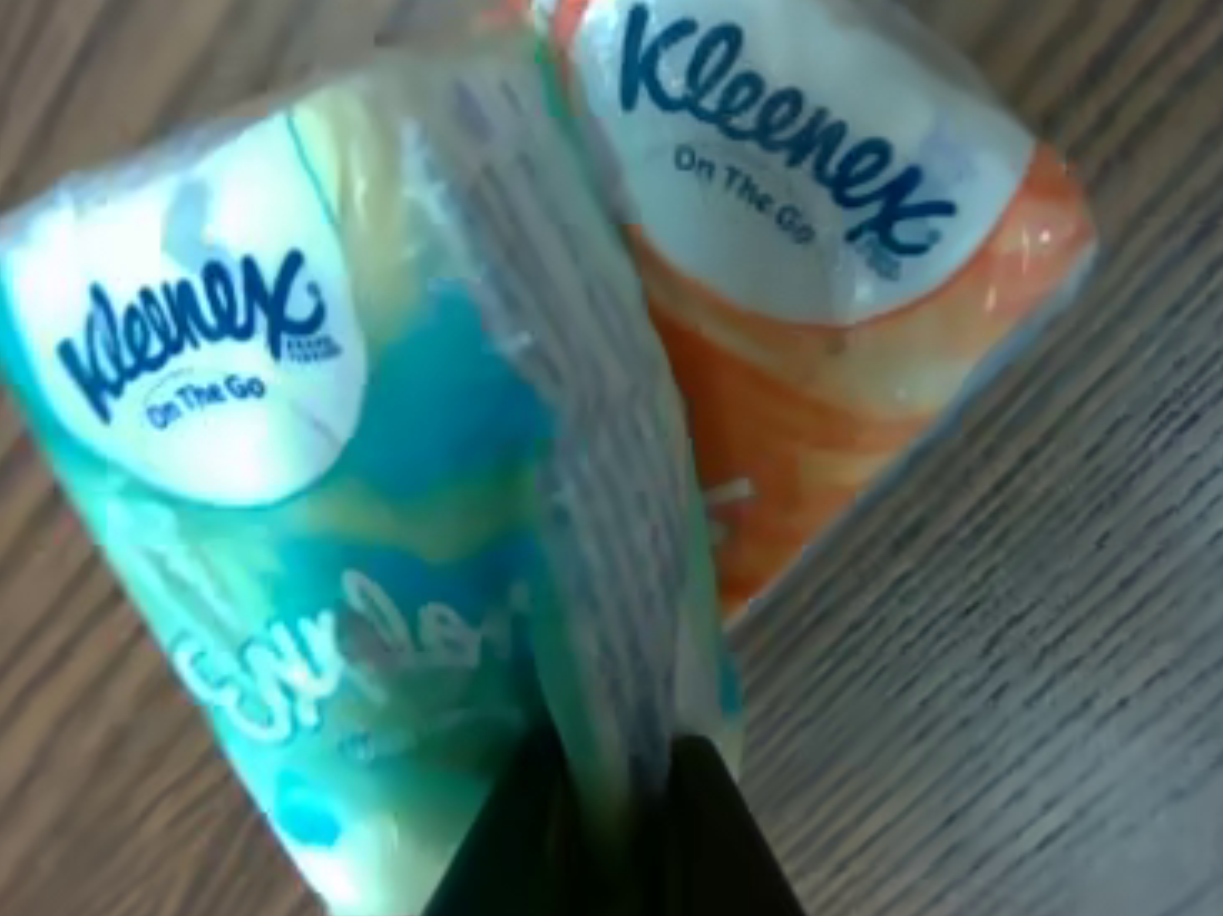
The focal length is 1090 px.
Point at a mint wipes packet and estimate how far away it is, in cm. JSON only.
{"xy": [312, 315], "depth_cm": 7.4}
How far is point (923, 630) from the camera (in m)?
0.128
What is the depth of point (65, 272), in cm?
7.8
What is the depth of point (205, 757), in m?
0.153
